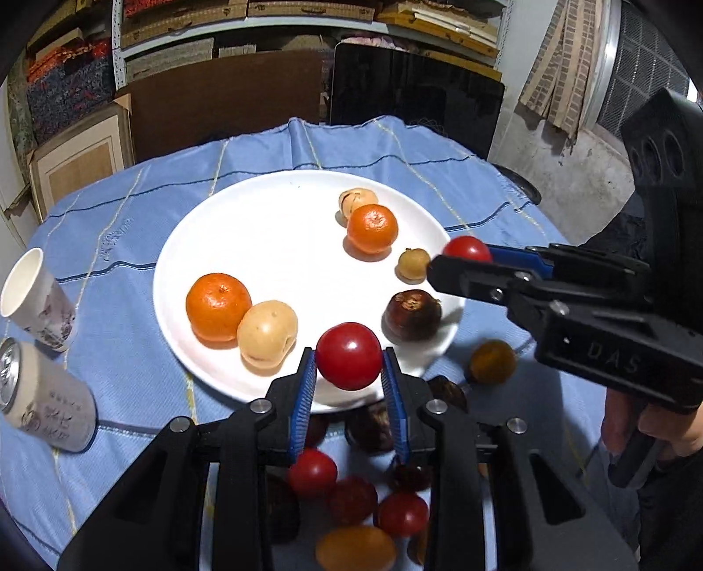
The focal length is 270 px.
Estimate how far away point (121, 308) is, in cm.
18.5
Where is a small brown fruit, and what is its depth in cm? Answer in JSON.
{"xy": [413, 263], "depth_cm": 22.1}
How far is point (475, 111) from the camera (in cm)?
111.1
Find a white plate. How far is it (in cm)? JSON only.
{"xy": [273, 211], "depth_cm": 27.3}
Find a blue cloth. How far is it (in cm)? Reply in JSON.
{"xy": [132, 246], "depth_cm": 23.4}
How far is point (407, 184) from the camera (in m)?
0.351
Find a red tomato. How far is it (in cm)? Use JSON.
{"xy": [349, 364], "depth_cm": 10.5}
